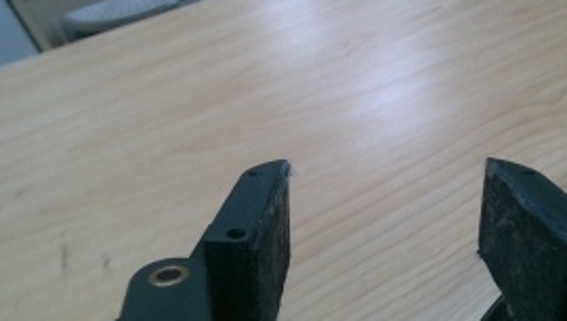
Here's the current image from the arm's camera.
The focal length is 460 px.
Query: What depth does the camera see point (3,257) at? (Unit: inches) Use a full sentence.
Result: Relative to the camera, point (3,257) sits at a depth of 10.8 in.
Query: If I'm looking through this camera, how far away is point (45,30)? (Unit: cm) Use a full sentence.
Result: The estimated depth of point (45,30) from the camera is 135.1 cm.
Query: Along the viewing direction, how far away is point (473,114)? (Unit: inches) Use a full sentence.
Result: From the viewpoint of this photo, point (473,114) is 11.3 in away.
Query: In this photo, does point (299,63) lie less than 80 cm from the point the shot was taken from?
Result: yes
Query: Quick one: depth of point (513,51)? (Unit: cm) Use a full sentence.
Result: The camera sees point (513,51) at a depth of 33.2 cm.
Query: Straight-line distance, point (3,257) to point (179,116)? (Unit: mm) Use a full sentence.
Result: The straight-line distance between point (3,257) and point (179,116) is 139 mm.
